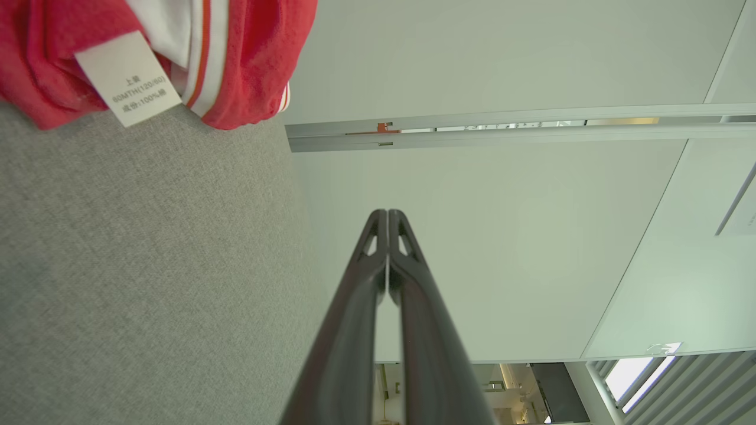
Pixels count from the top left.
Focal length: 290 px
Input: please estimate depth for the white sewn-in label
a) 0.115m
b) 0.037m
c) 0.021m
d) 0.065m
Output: a
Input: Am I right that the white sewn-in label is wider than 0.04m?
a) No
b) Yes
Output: a
